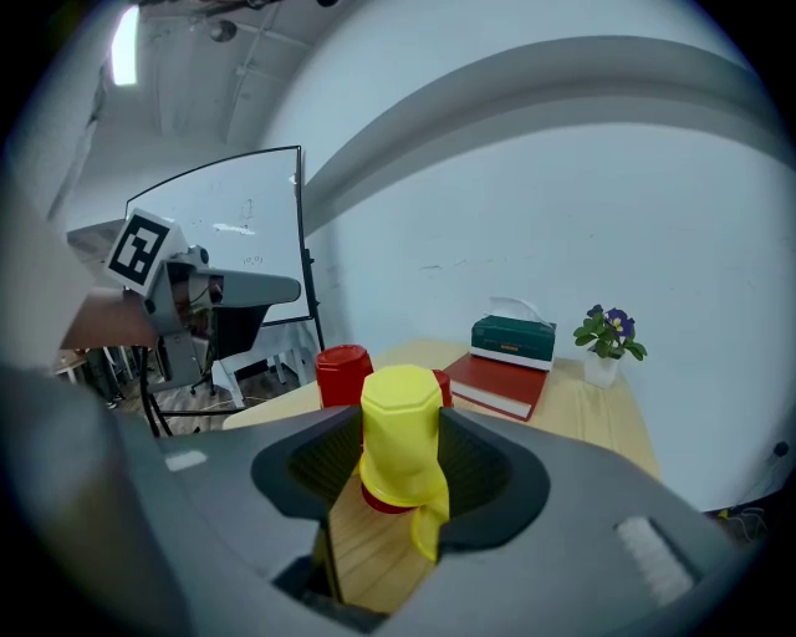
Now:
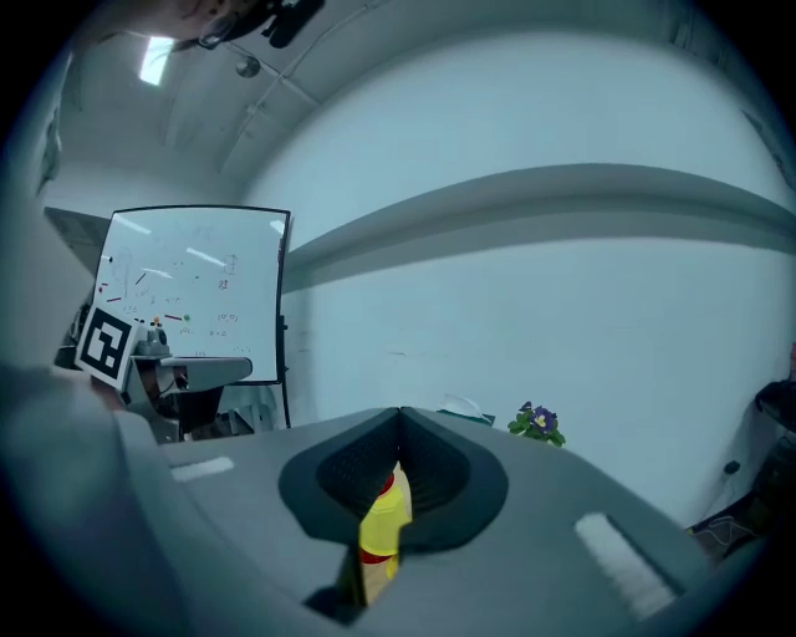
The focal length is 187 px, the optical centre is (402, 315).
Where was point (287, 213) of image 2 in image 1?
[298, 148]
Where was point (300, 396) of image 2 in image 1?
[336, 334]
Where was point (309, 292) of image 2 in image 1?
[333, 224]
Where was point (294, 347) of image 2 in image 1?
[325, 285]
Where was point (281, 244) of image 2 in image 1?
[296, 178]
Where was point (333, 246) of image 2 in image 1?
[351, 167]
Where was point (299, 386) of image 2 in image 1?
[334, 323]
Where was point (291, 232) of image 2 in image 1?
[305, 165]
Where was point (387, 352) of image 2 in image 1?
[421, 267]
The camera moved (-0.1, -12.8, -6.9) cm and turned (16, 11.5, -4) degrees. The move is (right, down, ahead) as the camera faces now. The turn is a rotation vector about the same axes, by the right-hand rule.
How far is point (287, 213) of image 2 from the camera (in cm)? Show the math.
In image 1: (298, 148)
Lens distortion: too large to triangulate
Depth by eye: about 85.0 cm
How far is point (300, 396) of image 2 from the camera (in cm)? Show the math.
In image 1: (336, 334)
Lens distortion: too large to triangulate
Depth by eye: about 99.0 cm
